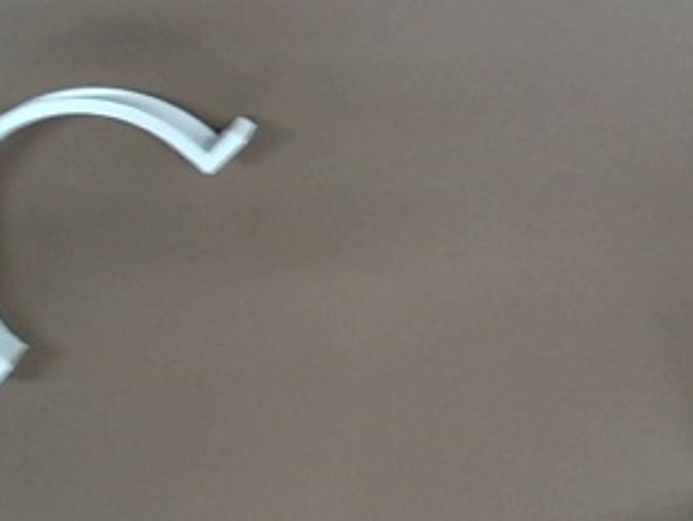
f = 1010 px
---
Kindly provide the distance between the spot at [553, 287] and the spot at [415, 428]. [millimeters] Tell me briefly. Estimated: 105mm.
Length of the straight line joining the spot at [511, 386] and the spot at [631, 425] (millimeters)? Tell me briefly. It's about 67mm.
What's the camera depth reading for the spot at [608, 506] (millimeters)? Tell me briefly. The camera is 555mm from the spot at [608, 506].
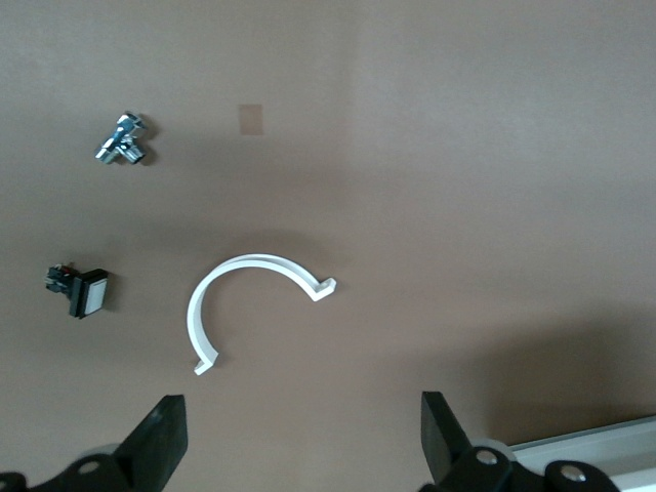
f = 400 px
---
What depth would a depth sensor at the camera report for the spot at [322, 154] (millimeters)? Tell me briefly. The camera is 405mm from the spot at [322, 154].
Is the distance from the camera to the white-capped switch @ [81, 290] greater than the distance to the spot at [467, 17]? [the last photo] Yes
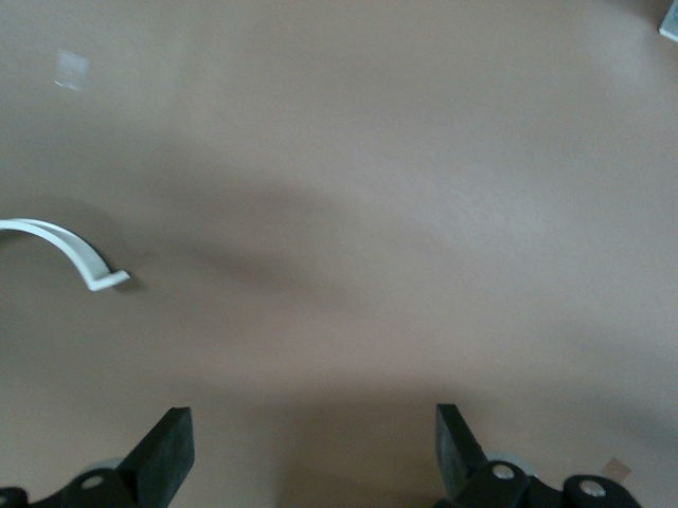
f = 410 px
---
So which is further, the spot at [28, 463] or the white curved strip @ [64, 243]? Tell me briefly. The farther one is the spot at [28, 463].
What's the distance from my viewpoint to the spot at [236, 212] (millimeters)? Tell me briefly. I'd estimate 393mm.
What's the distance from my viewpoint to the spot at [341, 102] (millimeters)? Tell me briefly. Maybe 377mm.
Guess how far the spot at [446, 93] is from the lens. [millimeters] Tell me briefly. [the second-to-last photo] About 384mm from the camera.
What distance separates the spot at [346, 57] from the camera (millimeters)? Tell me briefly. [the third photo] 370mm, roughly.
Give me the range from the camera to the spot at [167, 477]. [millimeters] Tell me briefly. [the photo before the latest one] Somewhere near 131mm.
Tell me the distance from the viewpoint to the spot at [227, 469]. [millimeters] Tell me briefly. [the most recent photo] Approximately 443mm.
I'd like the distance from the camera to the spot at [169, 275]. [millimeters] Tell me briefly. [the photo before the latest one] The camera is 451mm from the spot at [169, 275].
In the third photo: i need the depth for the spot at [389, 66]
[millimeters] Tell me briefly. Maybe 372mm.
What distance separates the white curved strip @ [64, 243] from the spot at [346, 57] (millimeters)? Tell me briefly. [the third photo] 308mm or so.
